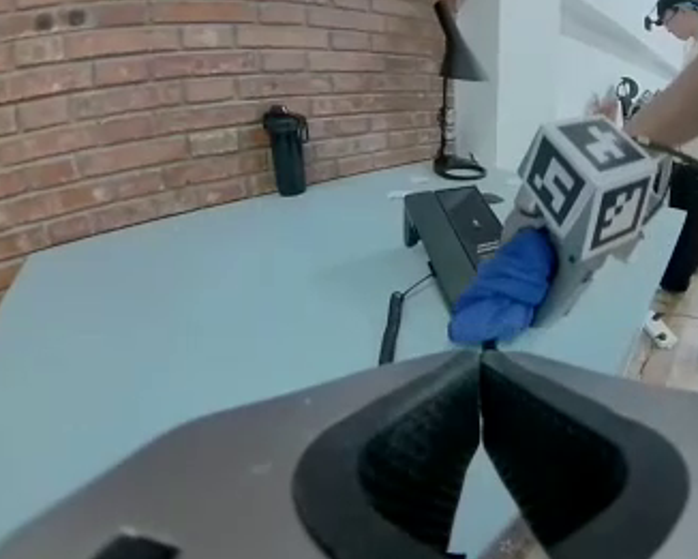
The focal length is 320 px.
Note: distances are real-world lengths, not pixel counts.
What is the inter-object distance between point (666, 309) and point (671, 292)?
179mm

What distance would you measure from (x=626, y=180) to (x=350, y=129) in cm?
81.5

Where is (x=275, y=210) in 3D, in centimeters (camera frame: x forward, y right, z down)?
(72.8, -16.3, -14.2)

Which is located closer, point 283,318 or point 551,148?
point 551,148

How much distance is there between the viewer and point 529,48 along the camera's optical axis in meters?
0.793

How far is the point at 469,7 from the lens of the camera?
0.769m

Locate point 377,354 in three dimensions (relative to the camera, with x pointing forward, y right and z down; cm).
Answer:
(34.3, 2.7, 7.6)

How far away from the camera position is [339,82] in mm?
778

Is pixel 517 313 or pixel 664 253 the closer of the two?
pixel 517 313

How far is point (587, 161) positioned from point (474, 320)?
0.168m

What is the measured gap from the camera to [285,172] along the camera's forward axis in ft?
2.538

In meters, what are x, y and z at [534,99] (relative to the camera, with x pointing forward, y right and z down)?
(0.895, 0.629, -0.633)

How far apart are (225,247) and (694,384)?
1524mm

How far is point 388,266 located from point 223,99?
0.552 meters

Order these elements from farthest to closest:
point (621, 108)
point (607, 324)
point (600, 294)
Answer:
point (621, 108) → point (600, 294) → point (607, 324)

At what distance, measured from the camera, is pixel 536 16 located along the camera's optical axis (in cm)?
74.2

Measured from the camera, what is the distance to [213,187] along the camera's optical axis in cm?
77.2

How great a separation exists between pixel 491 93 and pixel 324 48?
0.540 meters

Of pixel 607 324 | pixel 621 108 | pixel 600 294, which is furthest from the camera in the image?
pixel 621 108

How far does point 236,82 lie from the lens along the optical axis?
681 millimetres

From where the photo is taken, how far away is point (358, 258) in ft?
1.684

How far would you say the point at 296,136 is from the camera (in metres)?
0.733

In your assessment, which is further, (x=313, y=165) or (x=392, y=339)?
(x=313, y=165)
